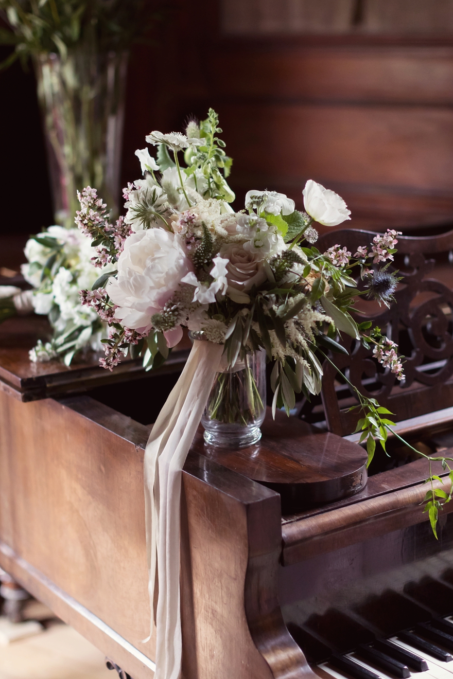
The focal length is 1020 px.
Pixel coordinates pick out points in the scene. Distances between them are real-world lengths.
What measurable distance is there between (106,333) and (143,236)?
1.86 ft

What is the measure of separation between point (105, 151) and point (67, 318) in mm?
1290

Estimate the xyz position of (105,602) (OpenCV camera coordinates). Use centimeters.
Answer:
(-21, 45, 176)

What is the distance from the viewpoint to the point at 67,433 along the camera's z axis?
5.86 ft

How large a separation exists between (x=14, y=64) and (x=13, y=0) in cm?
141

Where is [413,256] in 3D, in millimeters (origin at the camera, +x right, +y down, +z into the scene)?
(319, -142, 1745)

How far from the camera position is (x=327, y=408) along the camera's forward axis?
1636 mm

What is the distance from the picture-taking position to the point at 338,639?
153 centimetres

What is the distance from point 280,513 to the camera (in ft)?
4.54

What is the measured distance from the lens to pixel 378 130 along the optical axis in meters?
3.53

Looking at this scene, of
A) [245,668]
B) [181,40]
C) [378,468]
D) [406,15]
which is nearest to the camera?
[245,668]

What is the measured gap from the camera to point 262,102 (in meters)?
3.86

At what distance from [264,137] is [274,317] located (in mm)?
2598

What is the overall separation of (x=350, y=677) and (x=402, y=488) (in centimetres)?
27

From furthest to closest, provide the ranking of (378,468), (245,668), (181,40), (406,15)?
(181,40)
(406,15)
(378,468)
(245,668)

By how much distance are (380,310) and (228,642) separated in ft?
3.26

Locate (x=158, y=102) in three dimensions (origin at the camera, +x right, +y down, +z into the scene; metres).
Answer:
(-0.28, -0.97, 4.16)

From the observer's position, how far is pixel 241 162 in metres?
4.04

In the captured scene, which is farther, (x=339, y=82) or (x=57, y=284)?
(x=339, y=82)

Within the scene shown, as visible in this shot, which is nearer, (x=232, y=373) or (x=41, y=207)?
(x=232, y=373)

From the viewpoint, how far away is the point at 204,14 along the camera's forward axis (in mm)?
3963

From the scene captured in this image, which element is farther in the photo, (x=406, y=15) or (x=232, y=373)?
(x=406, y=15)

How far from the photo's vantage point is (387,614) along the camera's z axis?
1.58 meters
